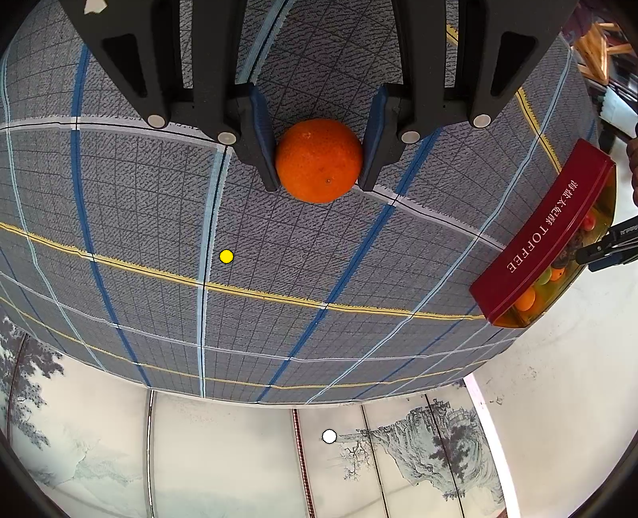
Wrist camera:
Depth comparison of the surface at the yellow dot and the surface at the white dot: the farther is the surface at the white dot.
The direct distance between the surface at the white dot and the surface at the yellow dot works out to 37.7 in.
